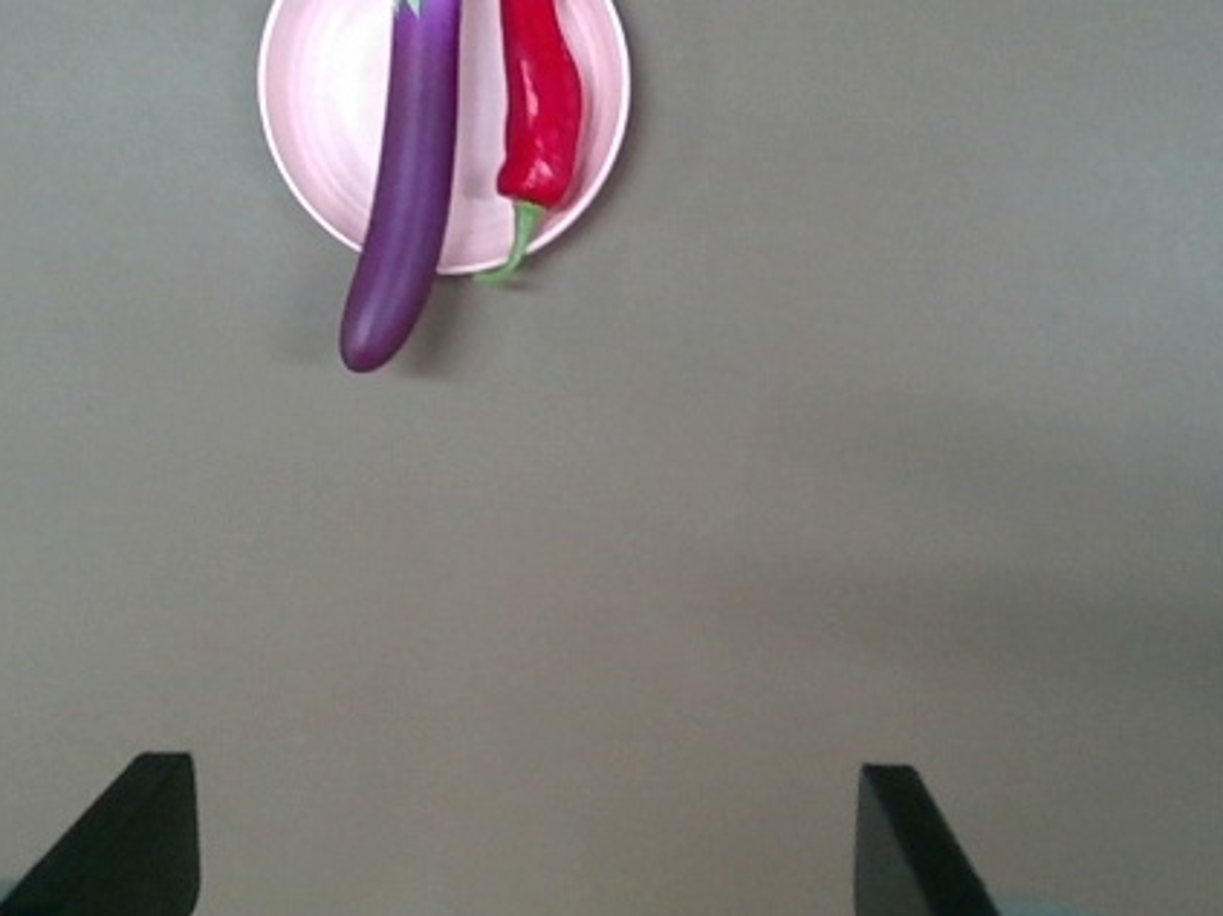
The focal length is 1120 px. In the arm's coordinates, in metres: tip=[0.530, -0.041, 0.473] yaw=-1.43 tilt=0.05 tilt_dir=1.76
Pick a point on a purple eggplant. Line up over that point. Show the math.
Purple eggplant: pixel (394, 278)
Spot straight below the gripper: (626, 438)
Error right in the image: about -0.113 m
Error up in the image: about 0.091 m
Image right, in the arm's axes = (cos(yaw), sin(yaw)) = (cos(-1.43), sin(-1.43)) = (0.140, -0.990)
Image up, in the arm's axes = (-sin(yaw), cos(yaw)) = (0.990, 0.140)
Move = error right * image right + error up * image up = -0.113 * (0.140, -0.990) + 0.091 * (0.990, 0.140) = (0.074, 0.125) m
New position = tip + move = (0.530, -0.041) + (0.074, 0.125) = (0.604, 0.084) m
Distance to move = sqrt(0.074^2 + 0.125^2) = 0.145 m
Lined up before moving (within 0.02 m)? 0.145 >= 0.02, so no
